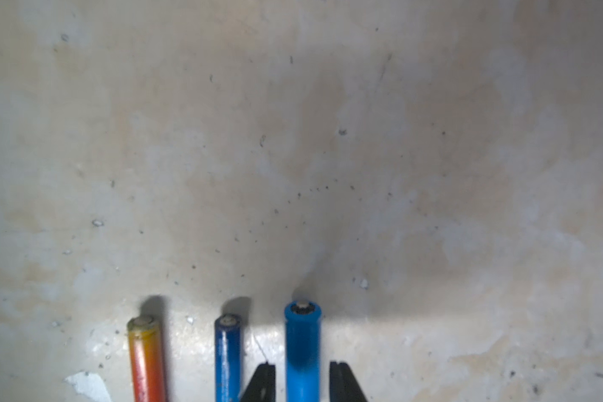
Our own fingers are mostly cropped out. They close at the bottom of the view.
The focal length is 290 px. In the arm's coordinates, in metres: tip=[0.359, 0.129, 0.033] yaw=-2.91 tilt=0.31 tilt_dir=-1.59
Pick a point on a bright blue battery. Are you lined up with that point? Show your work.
Bright blue battery: pixel (302, 313)
Spot straight below the gripper: (288, 362)
Offset right in the picture ≈ 0.005 m
Offset up in the picture ≈ 0.017 m
Picture right, in the arm's axes = (cos(yaw), sin(yaw)) = (cos(-2.91), sin(-2.91)) = (-0.973, -0.230)
Picture up, in the arm's axes = (-sin(yaw), cos(yaw)) = (0.230, -0.973)
Move = offset right × picture right + offset up × picture up = 0.005 × (-0.973, -0.230) + 0.017 × (0.230, -0.973) = (-0.001, -0.018) m
New position = tip + move = (0.359, 0.129) + (-0.001, -0.018) = (0.358, 0.111) m
Length of the move = √((-0.001)² + (-0.018)²) = 0.018 m
Lined up (within 0.02 m)? 0.018 < 0.02, so yes
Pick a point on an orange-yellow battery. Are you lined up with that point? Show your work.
Orange-yellow battery: pixel (142, 327)
Spot straight below the gripper: (288, 362)
Offset right in the picture ≈ -0.052 m
Offset up in the picture ≈ 0.014 m
Picture right, in the arm's axes = (cos(yaw), sin(yaw)) = (cos(-2.91), sin(-2.91)) = (-0.973, -0.230)
Picture up, in the arm's axes = (-sin(yaw), cos(yaw)) = (0.230, -0.973)
Move = offset right × picture right + offset up × picture up = -0.052 × (-0.973, -0.230) + 0.014 × (0.230, -0.973) = (0.054, -0.002) m
New position = tip + move = (0.359, 0.129) + (0.054, -0.002) = (0.413, 0.127) m
Length of the move = √(0.054² + (-0.002)²) = 0.054 m
Lined up (within 0.02 m)? 0.054 ≥ 0.02, so no
